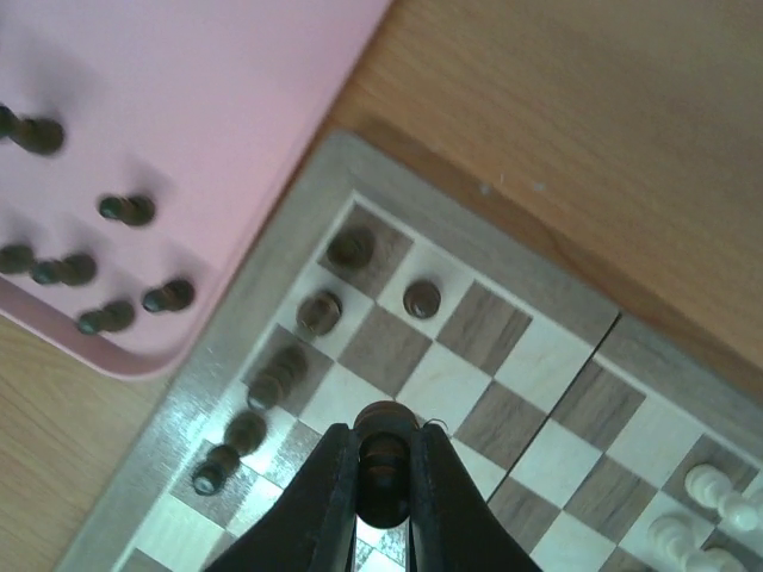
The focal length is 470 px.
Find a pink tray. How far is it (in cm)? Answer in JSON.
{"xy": [192, 101], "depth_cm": 21.5}
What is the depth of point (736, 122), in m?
0.211
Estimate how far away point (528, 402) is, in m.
0.198
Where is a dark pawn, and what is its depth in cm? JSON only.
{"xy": [115, 316], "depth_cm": 21.2}
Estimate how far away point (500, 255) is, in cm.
19.4
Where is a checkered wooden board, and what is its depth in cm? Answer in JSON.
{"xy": [578, 455], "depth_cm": 19.9}
